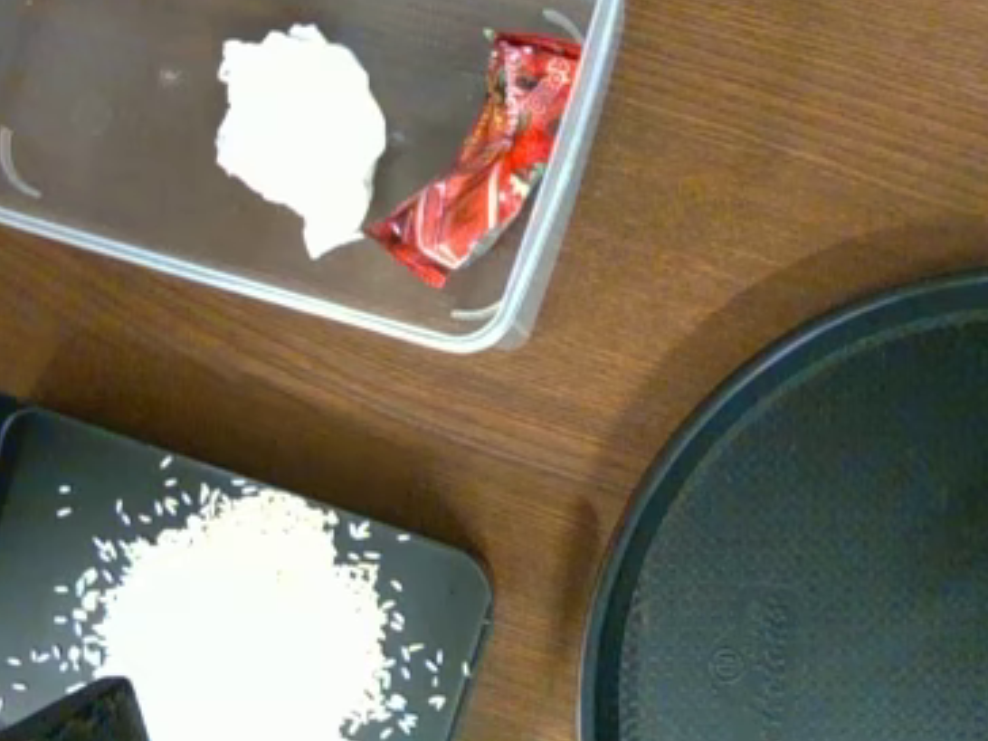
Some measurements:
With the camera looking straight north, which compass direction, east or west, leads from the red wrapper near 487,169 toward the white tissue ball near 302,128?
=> west
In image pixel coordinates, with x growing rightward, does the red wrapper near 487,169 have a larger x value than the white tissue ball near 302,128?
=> yes
